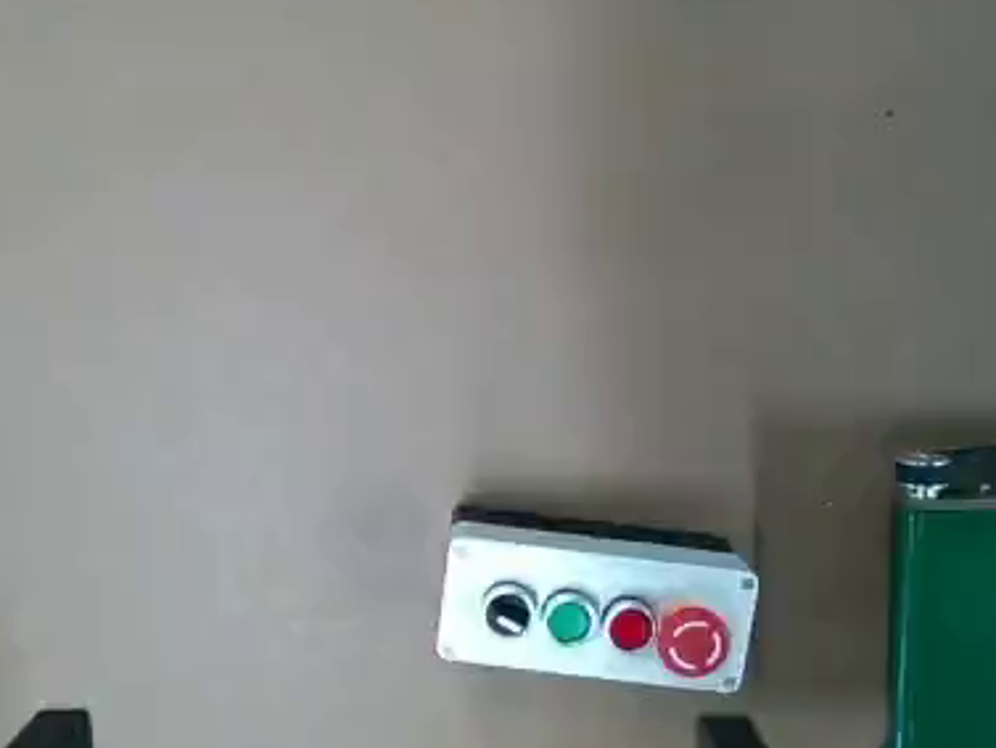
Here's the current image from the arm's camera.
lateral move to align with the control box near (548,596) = Right by 0.052m.
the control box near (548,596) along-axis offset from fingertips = 0.395m.
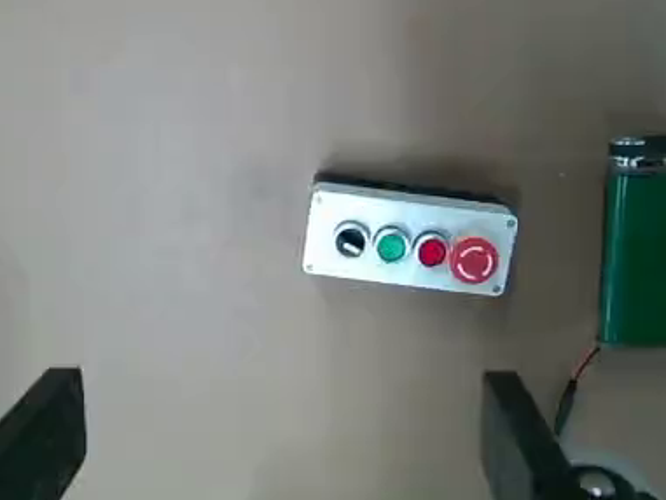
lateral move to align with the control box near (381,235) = Right by 0.048m.
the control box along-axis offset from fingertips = 0.391m.
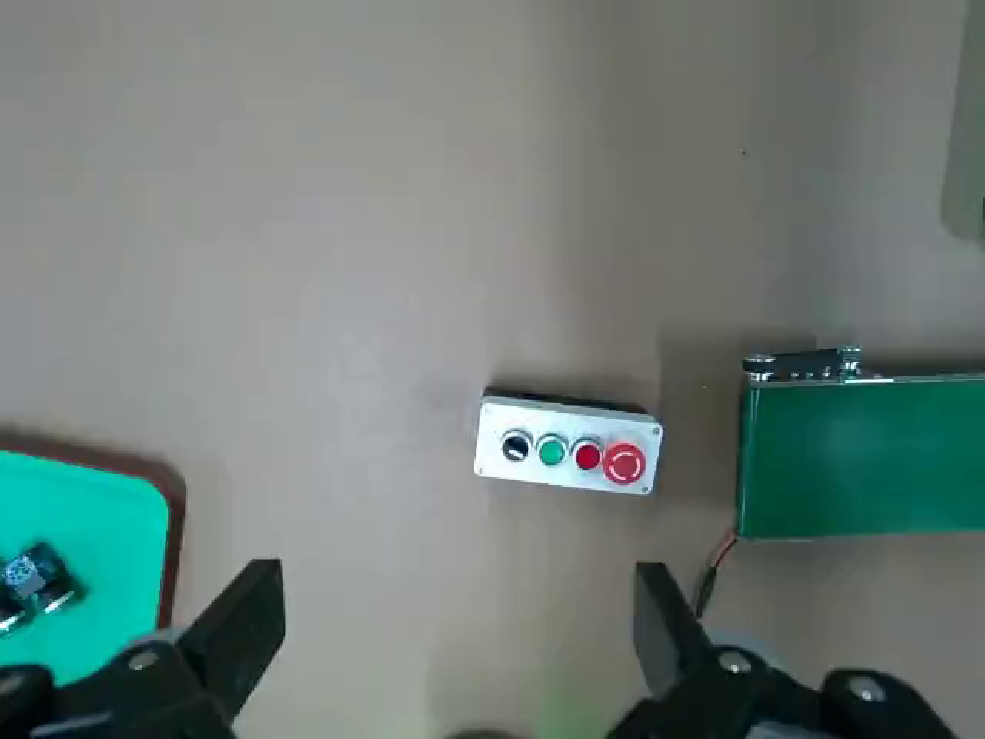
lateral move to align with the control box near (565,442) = Right by 0.067m.
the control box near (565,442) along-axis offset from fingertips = 0.394m.
